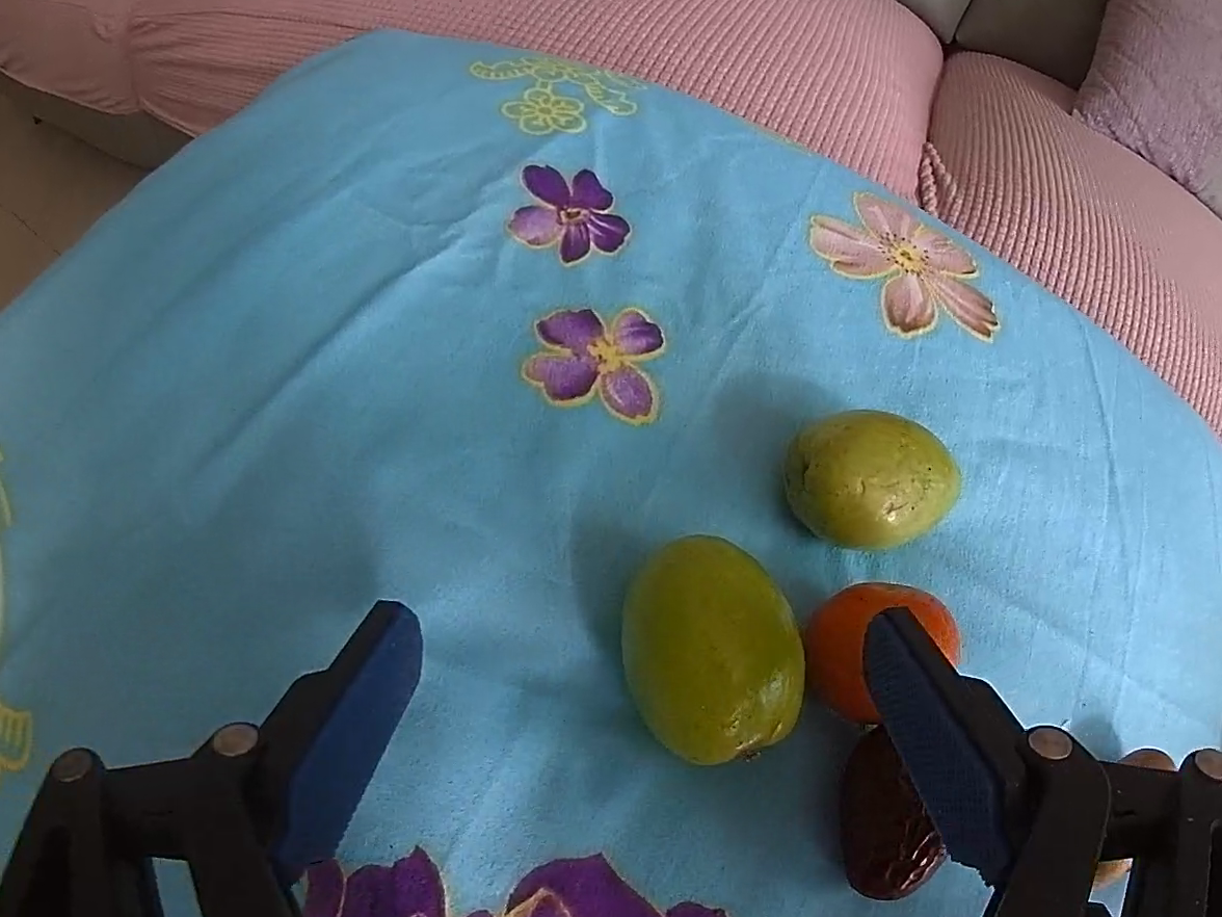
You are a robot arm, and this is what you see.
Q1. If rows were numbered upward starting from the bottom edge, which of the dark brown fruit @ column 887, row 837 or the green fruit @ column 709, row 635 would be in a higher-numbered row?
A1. The green fruit

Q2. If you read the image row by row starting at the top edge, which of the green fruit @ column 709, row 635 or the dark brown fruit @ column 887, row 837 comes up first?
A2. The green fruit

